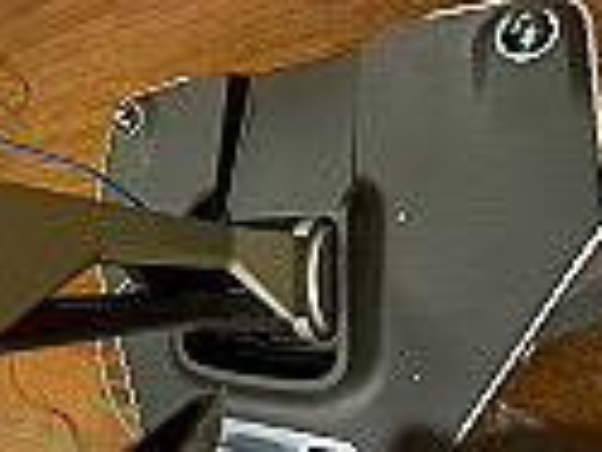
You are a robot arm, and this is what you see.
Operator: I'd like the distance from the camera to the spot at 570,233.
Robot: ~0.382 meters
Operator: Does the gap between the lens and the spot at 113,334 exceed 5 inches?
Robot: Yes
